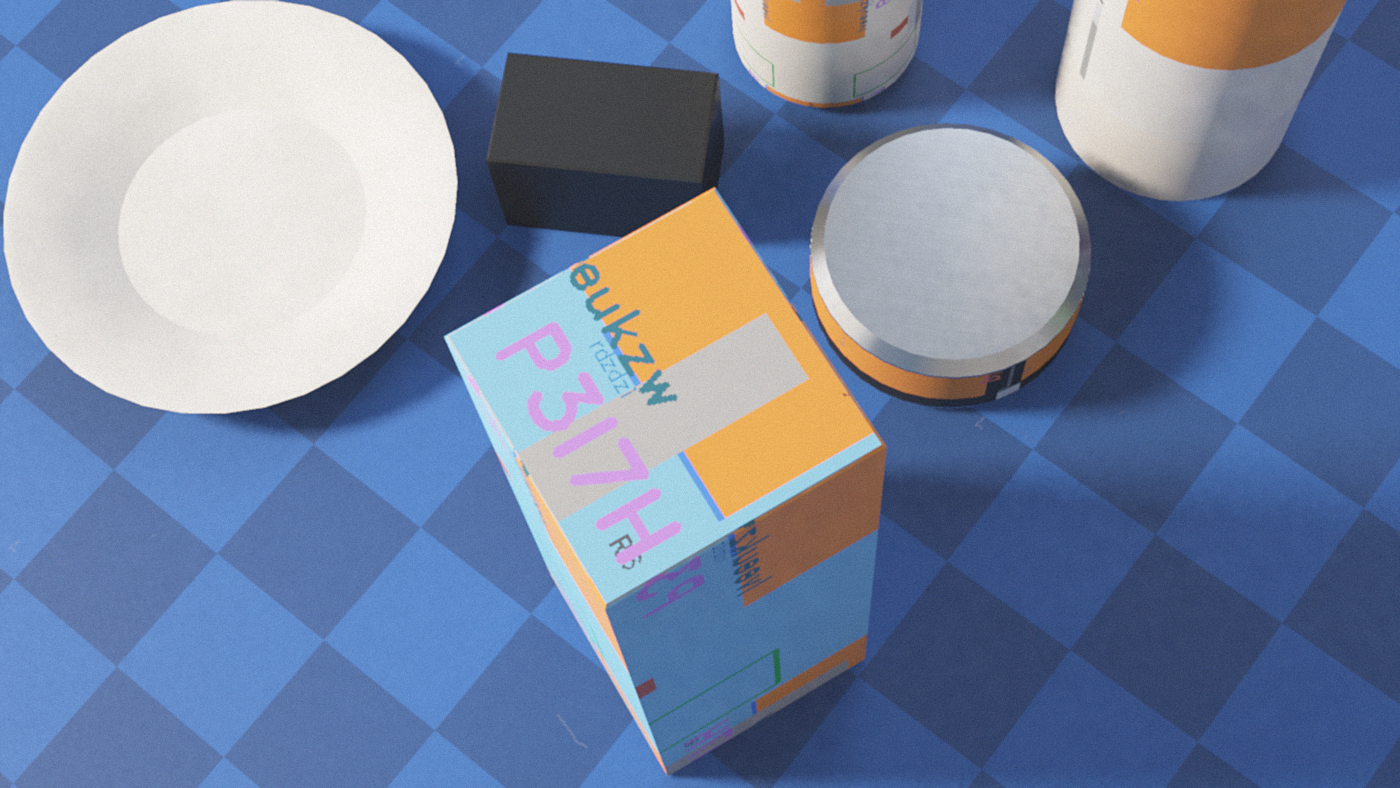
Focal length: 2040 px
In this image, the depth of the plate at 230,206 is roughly 669 millimetres.
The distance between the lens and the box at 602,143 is 621 millimetres.
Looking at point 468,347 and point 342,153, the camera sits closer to point 468,347.
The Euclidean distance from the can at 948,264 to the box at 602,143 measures 111 millimetres.
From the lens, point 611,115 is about 625 millimetres away.
